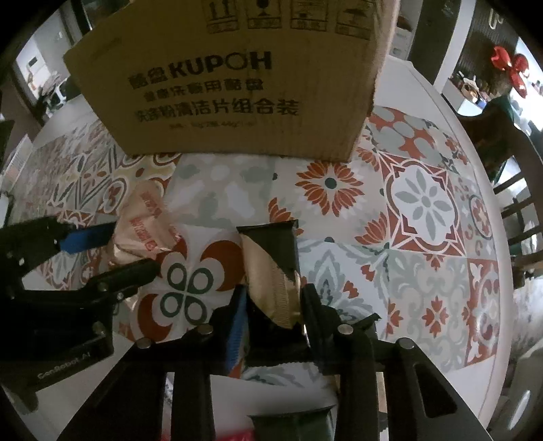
Which is closer: the point at (277, 134), the point at (212, 91)? point at (212, 91)
How far does the point at (229, 98) lie from the point of view of this shot, in millimeters? 112
What's nearer the camera in this picture, the point at (323, 154) or the point at (376, 271)? point at (376, 271)
What's the camera depth reading for the point at (371, 200), in millimeters? 149
What's the depth of the point at (269, 214) in this frame, in millimeters? 147
